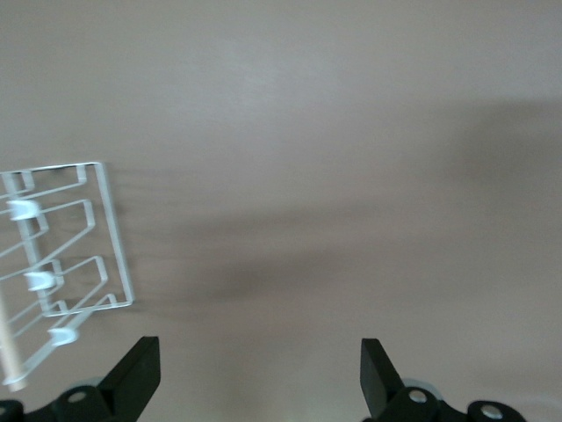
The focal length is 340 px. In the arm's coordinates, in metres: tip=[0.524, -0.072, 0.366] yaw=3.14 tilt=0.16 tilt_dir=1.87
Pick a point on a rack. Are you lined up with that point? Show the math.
Rack: pixel (97, 229)
Going straight down, the gripper lands at: (264, 197)
Offset right in the image: about -0.258 m
Offset up in the image: about -0.039 m
Image right, in the arm's axes = (cos(yaw), sin(yaw)) = (cos(3.14), sin(3.14)) = (-1.000, 0.002)
Image up, in the arm's axes = (-sin(yaw), cos(yaw)) = (-0.002, -1.000)
Move = offset right * image right + offset up * image up = -0.258 * (-1.000, 0.002) + (-0.039) * (-0.002, -1.000) = (0.258, 0.038) m
New position = tip + move = (0.524, -0.072) + (0.258, 0.038) = (0.782, -0.034) m
Distance to move = sqrt(0.258^2 + 0.038^2) = 0.261 m
Lined up (within 0.02 m)? 0.261 >= 0.02, so no
